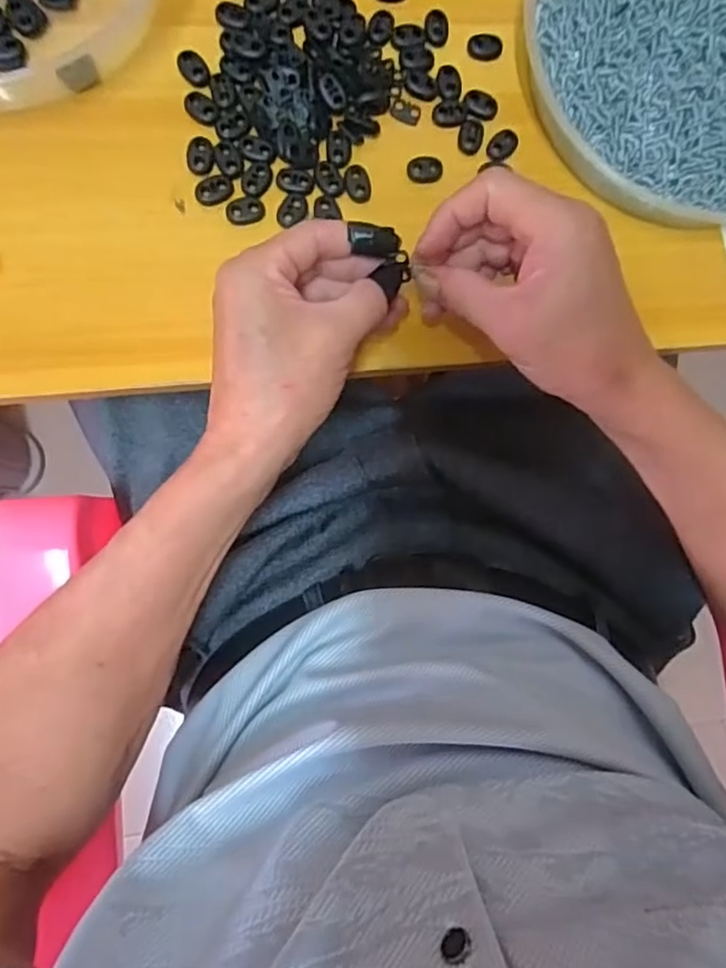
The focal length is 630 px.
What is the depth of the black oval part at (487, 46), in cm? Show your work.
Edges: (466, 47), (502, 47)
True span ≈ 2.2 cm
Span in the image = 502 - 466 = 36 px
Depth = focal length · true span / span in the image = 630 · 2.2 / 36 = 38.5 cm
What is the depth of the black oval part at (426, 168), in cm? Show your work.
Edges: (406, 170), (443, 170)
True span ≈ 2.2 cm
Span in the image = 443 - 406 = 37 px
Depth = focal length · true span / span in the image = 630 · 2.2 / 37 = 37.5 cm
